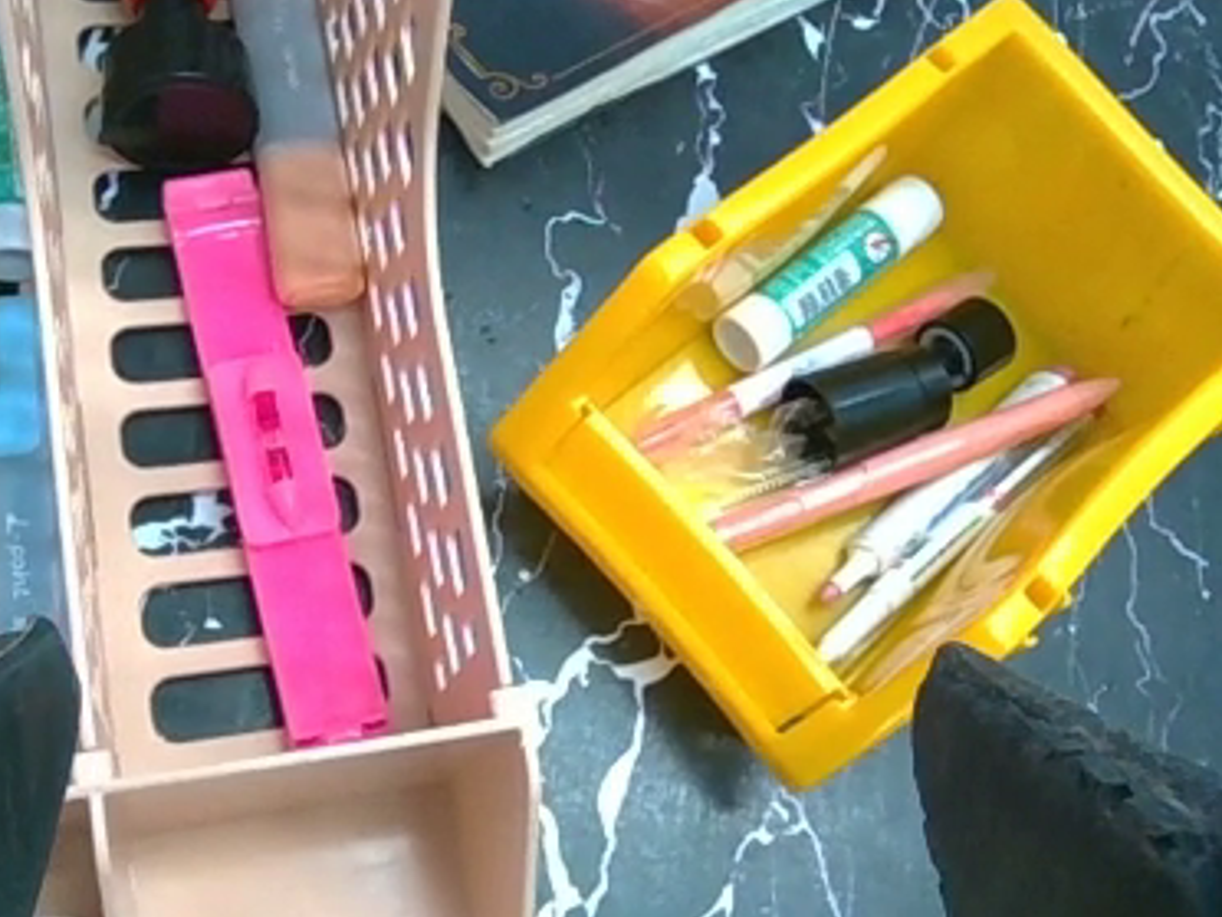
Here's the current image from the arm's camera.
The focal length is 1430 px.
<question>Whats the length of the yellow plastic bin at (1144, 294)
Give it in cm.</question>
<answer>18.3</answer>
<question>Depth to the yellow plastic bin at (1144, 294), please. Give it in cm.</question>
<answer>39.4</answer>
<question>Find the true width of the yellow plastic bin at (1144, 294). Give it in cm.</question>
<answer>11.9</answer>
